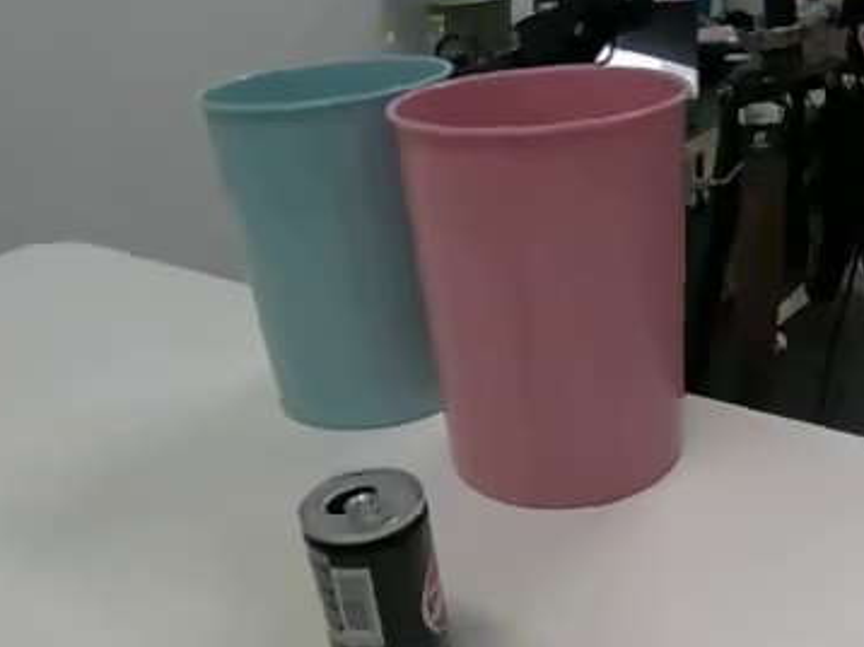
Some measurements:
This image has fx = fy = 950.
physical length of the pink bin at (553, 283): 27 centimeters
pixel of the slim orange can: no slim orange can visible
